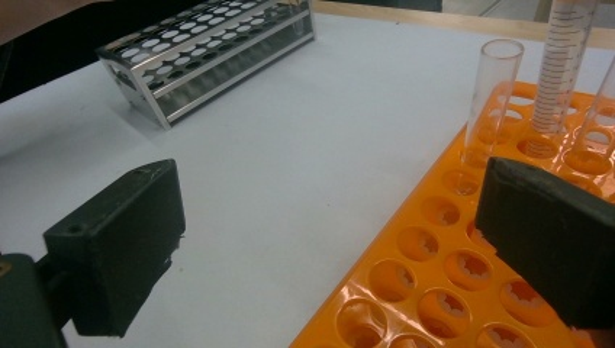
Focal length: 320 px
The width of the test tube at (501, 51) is 0.5 in.
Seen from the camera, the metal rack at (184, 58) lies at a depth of 13.5 in.
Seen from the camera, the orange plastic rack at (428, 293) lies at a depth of 5.0 in.
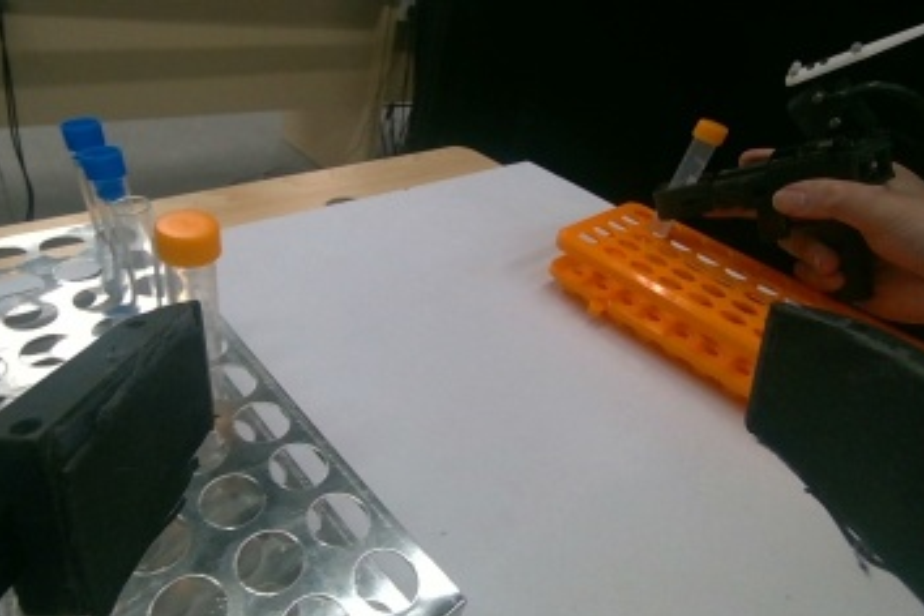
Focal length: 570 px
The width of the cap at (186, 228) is 0.8 in.
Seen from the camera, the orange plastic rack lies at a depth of 15.3 in.
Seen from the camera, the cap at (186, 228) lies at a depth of 7.3 in.
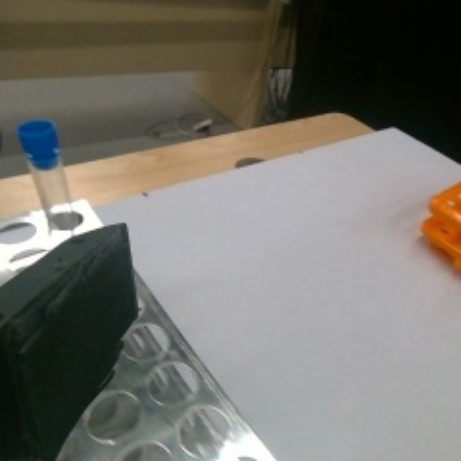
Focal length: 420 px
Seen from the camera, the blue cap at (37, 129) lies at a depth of 7.6 in.
